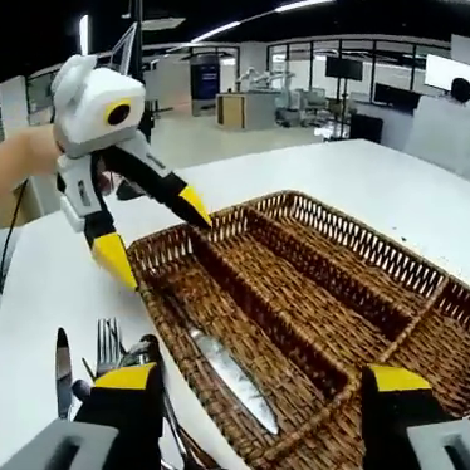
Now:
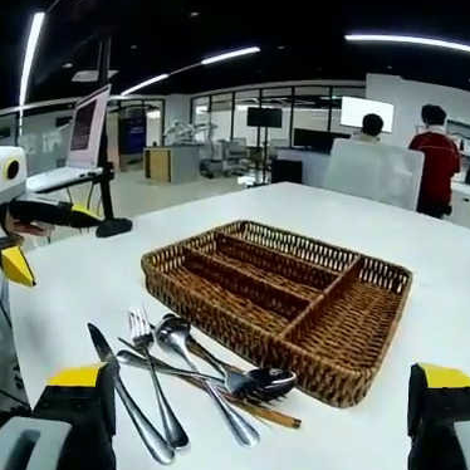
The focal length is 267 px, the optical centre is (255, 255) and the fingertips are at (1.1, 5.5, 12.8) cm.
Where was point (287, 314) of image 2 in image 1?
[313, 375]
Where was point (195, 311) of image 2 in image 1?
[169, 348]
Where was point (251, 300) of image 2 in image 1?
[268, 336]
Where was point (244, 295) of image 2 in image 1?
[259, 325]
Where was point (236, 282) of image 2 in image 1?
[250, 303]
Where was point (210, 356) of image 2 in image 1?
[175, 421]
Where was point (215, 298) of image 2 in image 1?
[217, 320]
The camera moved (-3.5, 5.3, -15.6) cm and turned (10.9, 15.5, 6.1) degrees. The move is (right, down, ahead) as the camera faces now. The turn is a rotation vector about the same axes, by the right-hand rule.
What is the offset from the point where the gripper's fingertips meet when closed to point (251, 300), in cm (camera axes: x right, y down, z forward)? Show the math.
In image 1: (268, 336)
Lens distortion: small
Corrected for the turn = (268, 336) rotated by (-10.9, -15.5, -6.1) degrees = (205, 400)
Shift in y = 400 − 300 = 100 px
Pixels from centre = 400 − 255 = 145 px
Depth = (focal length × move down − pixels from centre × move ahead) ÷ shift = (267 × 5.3 − 145 × (-15.6)) ÷ 100 = (1415.1 − (-2262)) ÷ 100 = 3677.1 ÷ 100 = 36.8 cm
Right of the camera = (x − centre x) × depth ÷ focal length = (251 − 255) × 36.8 ÷ 267 = -0.6 cm
Down from the camera = (y − centre y) × depth ÷ focal length = (300 − 255) × 36.8 ÷ 267 = 6.2 cm
Offset = (right, down, depth) − fingertips = (-0.6, 6.2, 36.8) − (1.1, 5.5, 12.8) = (-1.7, 0.7, 24.0) cm
Between the fingers? no
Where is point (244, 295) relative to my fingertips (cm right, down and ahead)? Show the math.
In image 1: (259, 325)
Lens distortion: small
Corrected for the turn = (259, 325) rotated by (-10.9, -15.5, -6.1) degrees = (194, 389)
Shift in y = 389 − 295 = 94 px
Pixels from centre = 389 − 255 = 134 px
Depth = (focal length × move down − pixels from centre × move ahead) ÷ shift = (267 × 5.3 − 134 × (-15.6)) ÷ 94 = (1415.1 − (-2090.4)) ÷ 94 = 3505.5 ÷ 94 = 37.3 cm
Right of the camera = (x − centre x) × depth ÷ focal length = (244 − 255) × 37.3 ÷ 267 = -1.5 cm
Down from the camera = (y − centre y) × depth ÷ focal length = (295 − 255) × 37.3 ÷ 267 = 5.6 cm
Offset = (right, down, depth) − fingertips = (-1.5, 5.6, 37.3) − (1.1, 5.5, 12.8) = (-2.6, 0.1, 24.5) cm
Between the fingers? no
